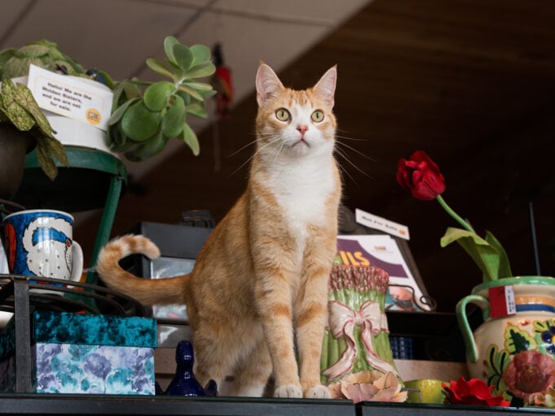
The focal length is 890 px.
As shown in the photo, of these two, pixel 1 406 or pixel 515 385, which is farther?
pixel 515 385

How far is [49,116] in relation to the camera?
1.36 m

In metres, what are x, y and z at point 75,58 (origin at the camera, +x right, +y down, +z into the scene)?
(-0.76, -0.57, 3.35)

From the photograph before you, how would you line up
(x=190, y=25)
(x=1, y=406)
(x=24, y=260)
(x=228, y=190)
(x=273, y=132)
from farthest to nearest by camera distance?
(x=228, y=190) > (x=190, y=25) > (x=273, y=132) > (x=24, y=260) > (x=1, y=406)

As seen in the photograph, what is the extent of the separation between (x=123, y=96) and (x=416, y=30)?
8.15 feet

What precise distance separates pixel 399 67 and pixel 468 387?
3085mm

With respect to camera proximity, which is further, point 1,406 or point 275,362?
point 275,362

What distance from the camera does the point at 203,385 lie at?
1.19 meters

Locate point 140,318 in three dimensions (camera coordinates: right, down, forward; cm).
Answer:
(-16, 13, 101)

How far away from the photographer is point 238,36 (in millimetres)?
3396

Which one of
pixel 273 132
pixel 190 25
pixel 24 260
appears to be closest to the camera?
pixel 24 260

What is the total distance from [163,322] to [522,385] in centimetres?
54

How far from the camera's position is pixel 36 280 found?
0.98m

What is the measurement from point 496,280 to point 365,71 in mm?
2830

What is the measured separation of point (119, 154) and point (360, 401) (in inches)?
24.5

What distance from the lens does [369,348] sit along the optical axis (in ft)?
3.96

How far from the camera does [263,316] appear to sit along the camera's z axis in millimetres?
1137

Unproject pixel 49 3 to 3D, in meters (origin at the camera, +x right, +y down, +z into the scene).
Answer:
(-0.77, -0.70, 3.01)

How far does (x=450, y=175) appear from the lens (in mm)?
5133

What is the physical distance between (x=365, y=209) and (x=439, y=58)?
1671mm

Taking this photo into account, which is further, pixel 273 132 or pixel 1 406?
pixel 273 132

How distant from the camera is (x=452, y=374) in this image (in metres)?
1.45

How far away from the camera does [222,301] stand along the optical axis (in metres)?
1.21
